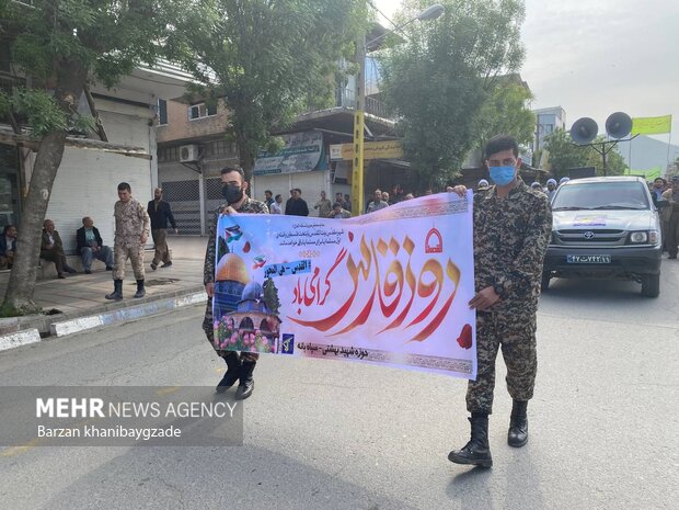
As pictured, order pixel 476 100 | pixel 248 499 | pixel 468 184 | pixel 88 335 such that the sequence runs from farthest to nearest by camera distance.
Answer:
1. pixel 468 184
2. pixel 476 100
3. pixel 88 335
4. pixel 248 499

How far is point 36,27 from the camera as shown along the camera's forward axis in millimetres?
5840

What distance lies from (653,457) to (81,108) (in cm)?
1111

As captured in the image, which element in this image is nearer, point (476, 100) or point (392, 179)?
point (476, 100)

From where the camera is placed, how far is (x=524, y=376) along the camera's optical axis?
283cm

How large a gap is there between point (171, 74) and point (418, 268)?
1000cm

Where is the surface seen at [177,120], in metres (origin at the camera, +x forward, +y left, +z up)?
(23.34, 7.99, 6.66)

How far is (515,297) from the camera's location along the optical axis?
272 centimetres

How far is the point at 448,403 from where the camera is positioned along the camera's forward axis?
3.66 metres

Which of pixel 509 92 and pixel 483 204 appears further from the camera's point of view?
pixel 509 92

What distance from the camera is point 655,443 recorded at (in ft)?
9.79

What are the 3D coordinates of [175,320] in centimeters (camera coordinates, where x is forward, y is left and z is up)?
(685, 238, -95)

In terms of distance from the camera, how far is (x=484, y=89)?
1745 centimetres

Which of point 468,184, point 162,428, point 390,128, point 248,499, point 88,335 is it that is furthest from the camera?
point 468,184

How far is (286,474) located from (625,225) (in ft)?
20.7

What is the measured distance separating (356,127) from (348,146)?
4150 mm

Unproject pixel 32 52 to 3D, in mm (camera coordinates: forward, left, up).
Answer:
(5801, 3775, 2490)

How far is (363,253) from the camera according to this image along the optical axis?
3.13 meters

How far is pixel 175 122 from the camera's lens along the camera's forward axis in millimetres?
23453

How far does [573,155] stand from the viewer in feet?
119

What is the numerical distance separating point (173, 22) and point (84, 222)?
6011mm

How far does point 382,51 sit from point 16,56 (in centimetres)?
1509
